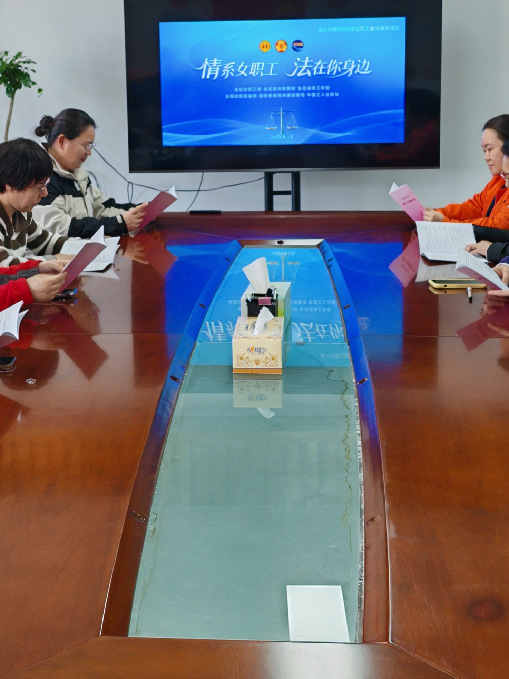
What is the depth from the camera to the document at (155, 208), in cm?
439.8
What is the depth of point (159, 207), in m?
4.368
